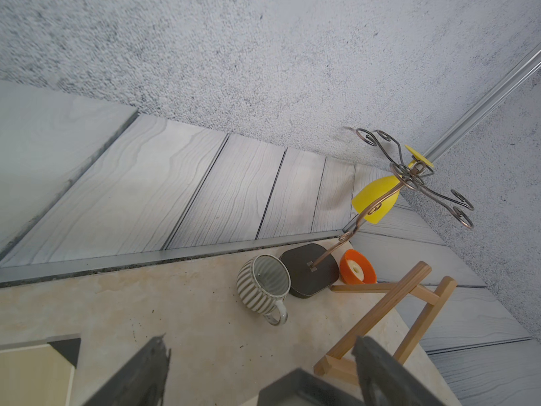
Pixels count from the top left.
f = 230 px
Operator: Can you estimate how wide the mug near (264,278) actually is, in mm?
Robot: 96 millimeters
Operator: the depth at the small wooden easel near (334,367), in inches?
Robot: 15.4 inches
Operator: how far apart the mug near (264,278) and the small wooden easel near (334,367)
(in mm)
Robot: 183 millimeters
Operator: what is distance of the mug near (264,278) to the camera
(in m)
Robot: 0.439 meters
